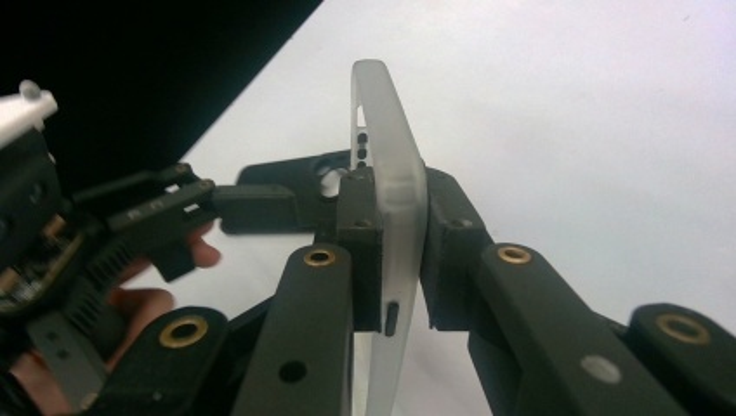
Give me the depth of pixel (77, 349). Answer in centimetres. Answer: 12.7 centimetres.
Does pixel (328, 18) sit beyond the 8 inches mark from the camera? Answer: Yep.
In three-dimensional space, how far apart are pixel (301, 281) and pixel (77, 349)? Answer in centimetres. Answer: 11.2 centimetres.
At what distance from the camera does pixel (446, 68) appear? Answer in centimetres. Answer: 34.5 centimetres.
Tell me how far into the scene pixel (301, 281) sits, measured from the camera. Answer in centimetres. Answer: 6.5 centimetres.
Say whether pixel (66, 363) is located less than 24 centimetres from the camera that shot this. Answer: Yep.
